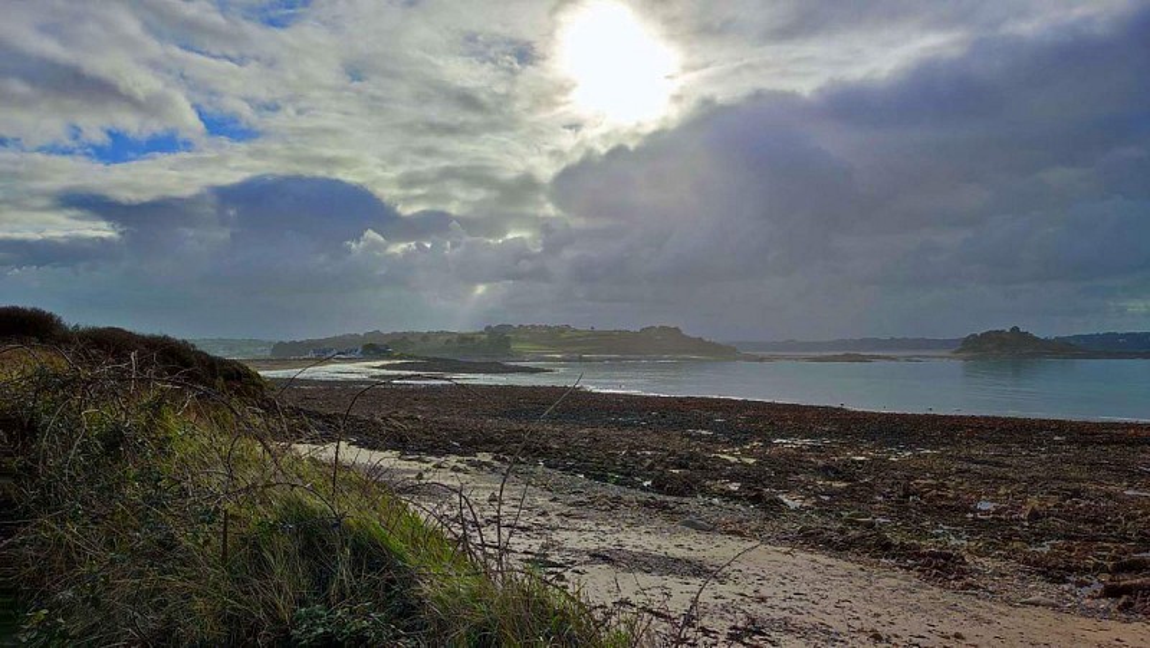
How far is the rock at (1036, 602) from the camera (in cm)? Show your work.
Endpoints: (1018, 601), (1059, 604)
True size ≈ 39.0 cm
Apparent size = √((1059 - 1018)² + (604 - 601)²) = 41 px
Focal length ≈ 720 px
Depth = focal length × true size / apparent size = 720 × 39.0 / 41 = 684.9 cm
